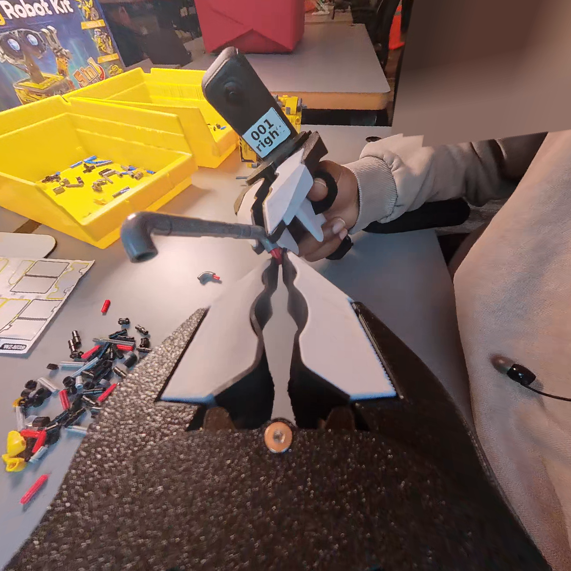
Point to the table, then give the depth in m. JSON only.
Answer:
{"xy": [386, 278], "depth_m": 0.285}

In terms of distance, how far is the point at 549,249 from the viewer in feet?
0.518

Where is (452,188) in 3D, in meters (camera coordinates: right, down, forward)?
(0.218, -0.127, 0.313)

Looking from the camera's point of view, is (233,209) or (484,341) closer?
(484,341)

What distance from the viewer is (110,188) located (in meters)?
0.418

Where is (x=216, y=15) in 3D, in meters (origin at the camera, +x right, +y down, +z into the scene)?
(-0.209, -0.824, 0.730)

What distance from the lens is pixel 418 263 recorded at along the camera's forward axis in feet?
0.978

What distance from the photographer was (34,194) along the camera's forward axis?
0.858ft

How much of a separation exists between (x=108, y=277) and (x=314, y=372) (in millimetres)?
327

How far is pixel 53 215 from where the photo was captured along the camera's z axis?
29.6cm

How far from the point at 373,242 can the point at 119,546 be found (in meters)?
0.335

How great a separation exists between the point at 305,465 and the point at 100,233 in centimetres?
35.9

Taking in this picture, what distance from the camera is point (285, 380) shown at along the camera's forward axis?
0.217m

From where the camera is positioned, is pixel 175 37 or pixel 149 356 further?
pixel 175 37

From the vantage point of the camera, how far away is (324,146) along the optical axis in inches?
7.33

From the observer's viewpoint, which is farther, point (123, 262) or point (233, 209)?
point (233, 209)

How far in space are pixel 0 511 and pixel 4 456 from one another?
3.5 cm

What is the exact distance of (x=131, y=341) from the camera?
0.787 ft
